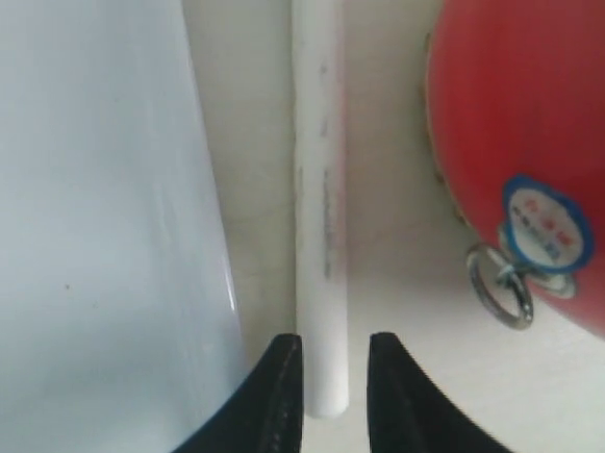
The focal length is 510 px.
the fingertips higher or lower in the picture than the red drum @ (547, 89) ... lower
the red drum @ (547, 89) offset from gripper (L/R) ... right by 3.3cm
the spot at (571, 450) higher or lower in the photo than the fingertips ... lower
